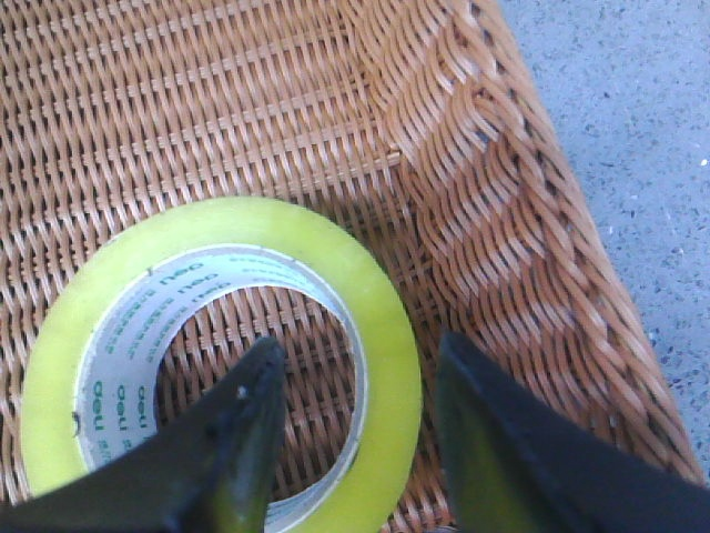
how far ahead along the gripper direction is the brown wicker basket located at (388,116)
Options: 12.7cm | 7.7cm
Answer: 12.7cm
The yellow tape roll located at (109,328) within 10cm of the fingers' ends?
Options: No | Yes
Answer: Yes
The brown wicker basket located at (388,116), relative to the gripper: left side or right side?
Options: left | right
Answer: right
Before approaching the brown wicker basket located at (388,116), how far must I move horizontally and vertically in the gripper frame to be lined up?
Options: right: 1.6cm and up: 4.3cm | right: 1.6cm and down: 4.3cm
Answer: right: 1.6cm and up: 4.3cm
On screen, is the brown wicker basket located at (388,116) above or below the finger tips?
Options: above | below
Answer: above
